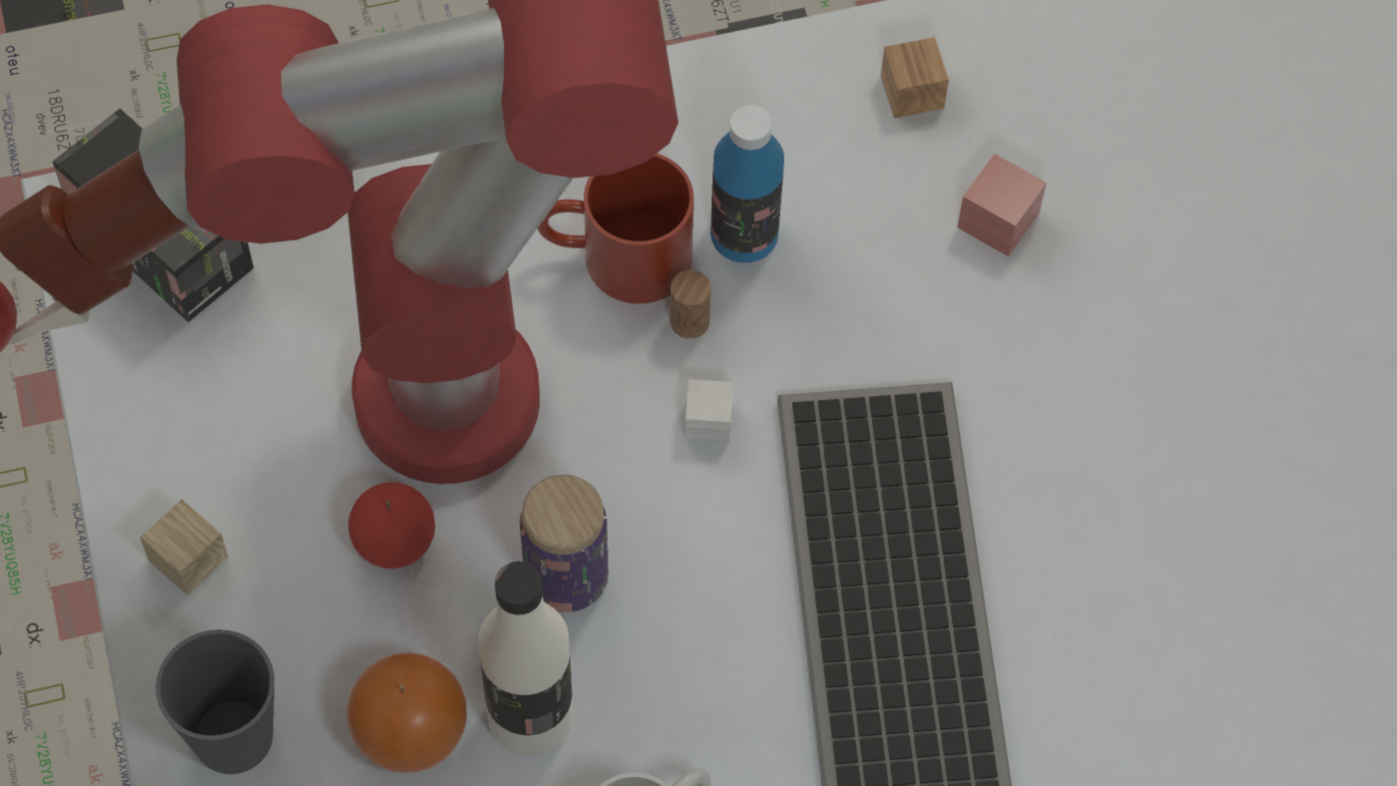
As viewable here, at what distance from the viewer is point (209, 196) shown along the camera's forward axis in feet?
6.03

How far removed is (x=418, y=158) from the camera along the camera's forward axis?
90.05 inches

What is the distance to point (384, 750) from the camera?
2004 millimetres

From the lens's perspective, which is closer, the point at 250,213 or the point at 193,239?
the point at 250,213

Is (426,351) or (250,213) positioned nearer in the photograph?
(250,213)

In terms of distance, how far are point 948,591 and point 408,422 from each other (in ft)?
1.34

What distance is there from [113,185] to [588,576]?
0.43m

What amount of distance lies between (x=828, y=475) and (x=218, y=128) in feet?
1.82

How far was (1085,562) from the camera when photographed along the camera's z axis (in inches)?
84.20

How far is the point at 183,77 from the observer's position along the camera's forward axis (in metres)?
1.87

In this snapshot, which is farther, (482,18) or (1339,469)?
(1339,469)

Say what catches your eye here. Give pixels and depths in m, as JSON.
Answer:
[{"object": "jar", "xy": [566, 541], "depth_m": 2.015}, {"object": "cube", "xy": [1001, 204], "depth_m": 2.223}]

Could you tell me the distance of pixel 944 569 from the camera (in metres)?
2.12

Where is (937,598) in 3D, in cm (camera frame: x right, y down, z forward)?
(17.0, 14.7, 210.5)

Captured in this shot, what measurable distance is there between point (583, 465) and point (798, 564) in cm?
17.8

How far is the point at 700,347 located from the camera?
87.19 inches

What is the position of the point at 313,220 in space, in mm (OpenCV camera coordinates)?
(-245, -110, 1882)

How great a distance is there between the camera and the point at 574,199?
7.162 feet
